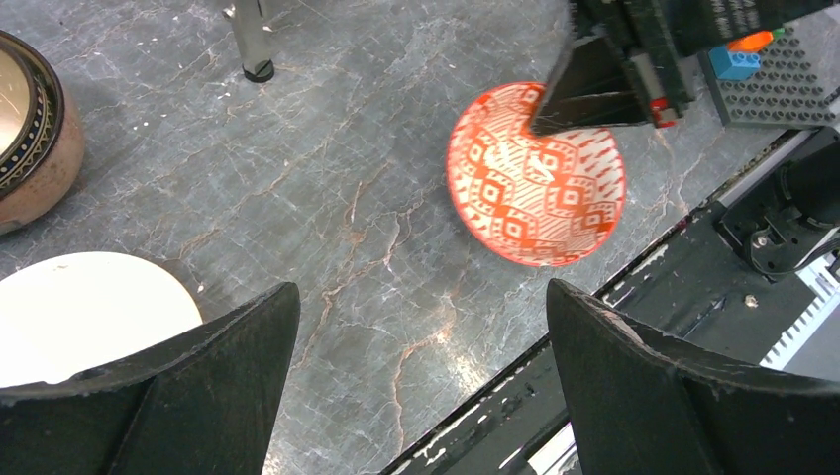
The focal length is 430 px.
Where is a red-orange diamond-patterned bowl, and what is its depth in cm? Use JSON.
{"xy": [535, 185], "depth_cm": 30.6}
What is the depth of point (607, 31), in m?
0.206
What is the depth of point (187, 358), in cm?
8.3
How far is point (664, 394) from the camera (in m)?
0.076
